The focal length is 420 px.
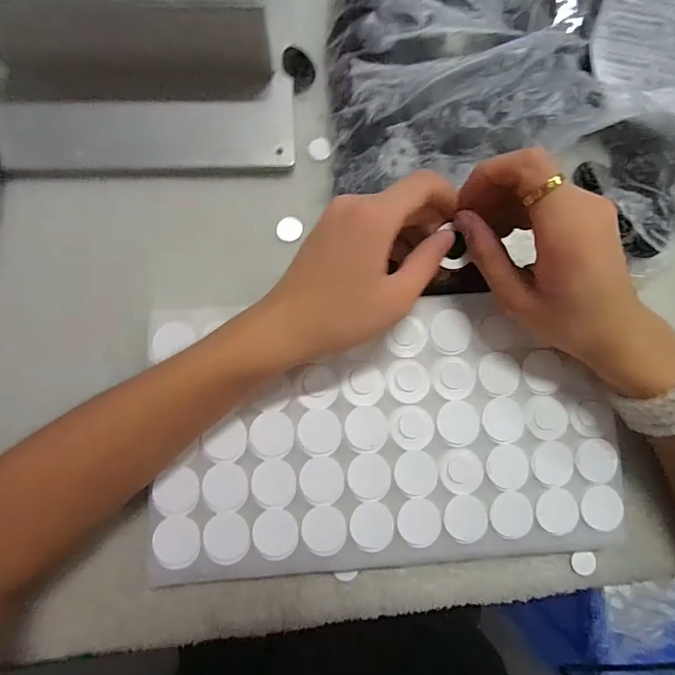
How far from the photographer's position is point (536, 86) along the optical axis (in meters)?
0.26

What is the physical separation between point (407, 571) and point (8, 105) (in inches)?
15.79

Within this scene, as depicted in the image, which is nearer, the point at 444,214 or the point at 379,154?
the point at 444,214

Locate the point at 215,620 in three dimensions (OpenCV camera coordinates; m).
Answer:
(-0.076, 0.177, 0.261)

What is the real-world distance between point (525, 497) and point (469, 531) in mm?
41

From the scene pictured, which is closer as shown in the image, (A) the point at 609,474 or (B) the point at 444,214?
(B) the point at 444,214

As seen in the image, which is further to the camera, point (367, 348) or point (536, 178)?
point (367, 348)

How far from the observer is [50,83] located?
0.890 feet

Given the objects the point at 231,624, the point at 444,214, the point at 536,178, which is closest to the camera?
the point at 536,178

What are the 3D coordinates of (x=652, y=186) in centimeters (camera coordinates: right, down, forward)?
(21.7, -10.4, 28.7)

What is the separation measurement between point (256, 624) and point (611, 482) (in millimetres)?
241

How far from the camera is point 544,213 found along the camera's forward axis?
0.20 meters

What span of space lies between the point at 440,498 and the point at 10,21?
0.39 m

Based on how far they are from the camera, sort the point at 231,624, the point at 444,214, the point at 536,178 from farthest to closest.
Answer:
the point at 231,624 > the point at 444,214 > the point at 536,178

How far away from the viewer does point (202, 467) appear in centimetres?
25.1

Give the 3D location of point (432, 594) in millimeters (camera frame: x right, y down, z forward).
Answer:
(61, 166, 270)

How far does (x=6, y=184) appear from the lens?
0.900 ft

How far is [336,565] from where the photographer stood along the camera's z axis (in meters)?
0.25

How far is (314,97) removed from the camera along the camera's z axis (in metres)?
0.30

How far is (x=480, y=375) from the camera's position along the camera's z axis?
266 millimetres

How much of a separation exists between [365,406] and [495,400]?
8.3 centimetres

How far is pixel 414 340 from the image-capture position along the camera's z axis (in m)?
0.27

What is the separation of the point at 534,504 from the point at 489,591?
0.07 metres
